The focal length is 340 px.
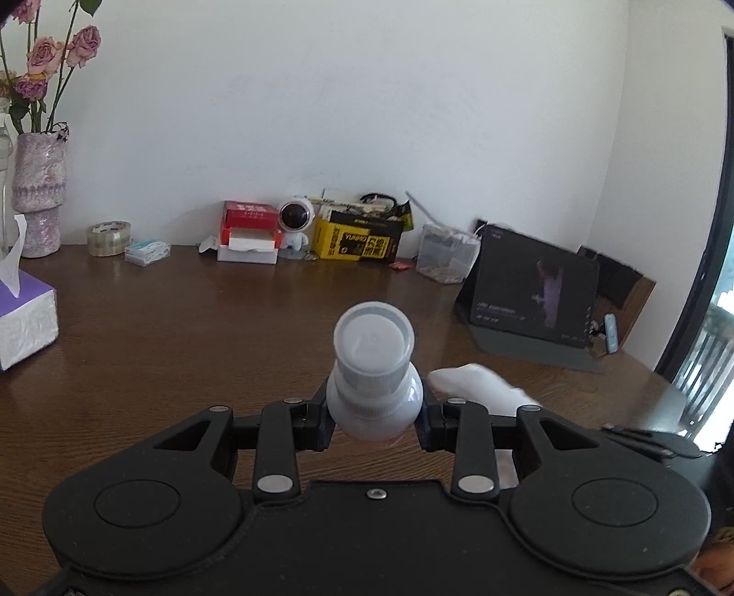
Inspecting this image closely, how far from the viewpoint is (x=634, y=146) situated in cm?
105.3

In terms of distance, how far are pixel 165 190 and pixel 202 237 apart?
135 millimetres

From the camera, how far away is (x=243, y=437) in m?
0.088

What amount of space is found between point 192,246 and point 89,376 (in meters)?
0.455

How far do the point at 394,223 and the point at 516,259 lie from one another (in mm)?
305

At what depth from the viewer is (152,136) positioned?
0.512 m

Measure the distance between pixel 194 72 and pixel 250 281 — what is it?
0.450 m

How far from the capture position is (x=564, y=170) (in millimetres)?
1082

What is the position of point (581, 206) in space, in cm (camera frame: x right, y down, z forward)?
(87.0, -40.6, 122.5)

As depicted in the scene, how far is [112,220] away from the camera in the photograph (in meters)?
0.536

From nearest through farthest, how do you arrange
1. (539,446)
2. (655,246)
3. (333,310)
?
(539,446) < (333,310) < (655,246)

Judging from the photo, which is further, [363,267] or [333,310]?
[363,267]

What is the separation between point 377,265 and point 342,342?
0.729 meters

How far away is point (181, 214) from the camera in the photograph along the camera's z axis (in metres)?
0.616

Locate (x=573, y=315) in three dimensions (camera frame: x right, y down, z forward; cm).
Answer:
(40.4, 2.6, 62.1)

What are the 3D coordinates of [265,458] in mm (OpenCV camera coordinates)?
(-25, 35, 69)

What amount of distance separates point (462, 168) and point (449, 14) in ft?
1.503

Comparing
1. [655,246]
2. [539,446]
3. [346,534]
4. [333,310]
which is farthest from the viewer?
[655,246]

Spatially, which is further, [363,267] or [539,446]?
[363,267]

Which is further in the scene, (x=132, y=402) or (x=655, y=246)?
(x=655, y=246)

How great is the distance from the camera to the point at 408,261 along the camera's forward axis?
883 millimetres

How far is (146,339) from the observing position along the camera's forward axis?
32.4 centimetres

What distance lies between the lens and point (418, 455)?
282 mm
